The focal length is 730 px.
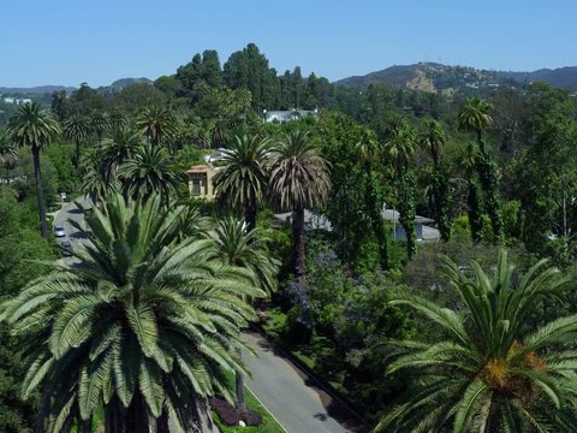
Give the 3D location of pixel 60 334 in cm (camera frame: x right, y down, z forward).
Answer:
(-478, 249, 1543)

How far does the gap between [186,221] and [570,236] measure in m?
24.8

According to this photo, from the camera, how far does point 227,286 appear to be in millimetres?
17636

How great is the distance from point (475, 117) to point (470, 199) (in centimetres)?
657

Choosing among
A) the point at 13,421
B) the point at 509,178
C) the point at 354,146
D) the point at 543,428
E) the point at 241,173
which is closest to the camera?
the point at 543,428

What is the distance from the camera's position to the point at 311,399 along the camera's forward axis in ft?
115

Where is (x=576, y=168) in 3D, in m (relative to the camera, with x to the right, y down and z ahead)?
(18.33, -3.02, 46.24)

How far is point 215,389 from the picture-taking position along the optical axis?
20.1 m

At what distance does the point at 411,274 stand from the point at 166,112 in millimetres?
37566

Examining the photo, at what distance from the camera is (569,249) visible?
38.7 metres

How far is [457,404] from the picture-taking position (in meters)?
15.7

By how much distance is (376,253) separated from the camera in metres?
50.8

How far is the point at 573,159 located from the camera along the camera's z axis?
46176mm

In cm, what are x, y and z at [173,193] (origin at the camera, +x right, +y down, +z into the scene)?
(-773, -158, 4935)

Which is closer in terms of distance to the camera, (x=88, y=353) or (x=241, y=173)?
(x=88, y=353)

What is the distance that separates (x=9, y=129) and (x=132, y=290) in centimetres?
5329

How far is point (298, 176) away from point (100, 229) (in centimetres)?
2623

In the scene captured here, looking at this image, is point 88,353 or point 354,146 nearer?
point 88,353

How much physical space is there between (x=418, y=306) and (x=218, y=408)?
17593 millimetres

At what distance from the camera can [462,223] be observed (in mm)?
57283

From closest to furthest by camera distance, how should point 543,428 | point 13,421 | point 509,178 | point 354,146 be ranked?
point 543,428
point 13,421
point 354,146
point 509,178

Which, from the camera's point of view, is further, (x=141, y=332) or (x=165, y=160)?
(x=165, y=160)

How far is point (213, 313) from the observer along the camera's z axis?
17.7 meters
